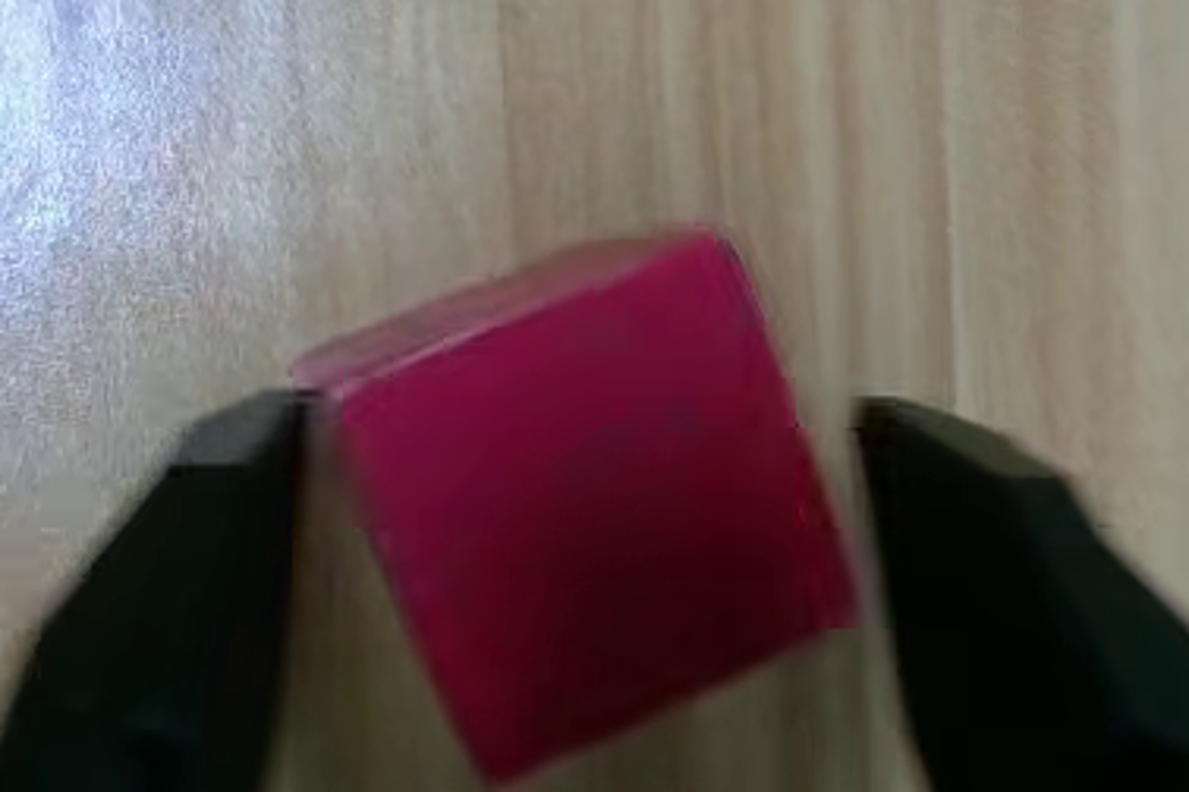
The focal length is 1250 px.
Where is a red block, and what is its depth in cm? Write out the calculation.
Location: (596, 504)
Edge pixels: (389, 576), (792, 397)
Span in pixels = sqrt((792 - 389)^2 + (576 - 397)^2) = 441 px
Physical span ≈ 4.1 cm
Distance = focal length * physical span / span in pixels = 1250 * 4.1 / 441 = 11.6 cm
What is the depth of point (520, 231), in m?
0.148
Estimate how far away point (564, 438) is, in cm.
11.3
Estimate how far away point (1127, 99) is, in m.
0.164
